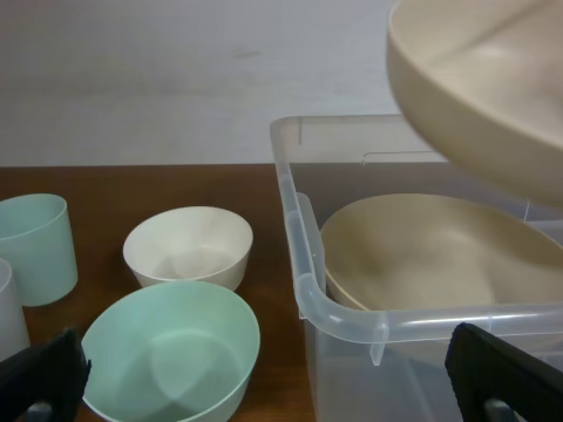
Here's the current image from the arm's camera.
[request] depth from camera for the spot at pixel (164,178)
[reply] Approximately 58.4 centimetres.
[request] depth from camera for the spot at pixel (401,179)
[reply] Approximately 41.7 centimetres.
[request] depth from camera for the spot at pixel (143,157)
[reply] Approximately 62.8 centimetres.
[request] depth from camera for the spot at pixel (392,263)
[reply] Approximately 37.5 centimetres.
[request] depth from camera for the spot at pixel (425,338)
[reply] Approximately 15.4 centimetres.
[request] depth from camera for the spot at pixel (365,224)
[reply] Approximately 37.9 centimetres.
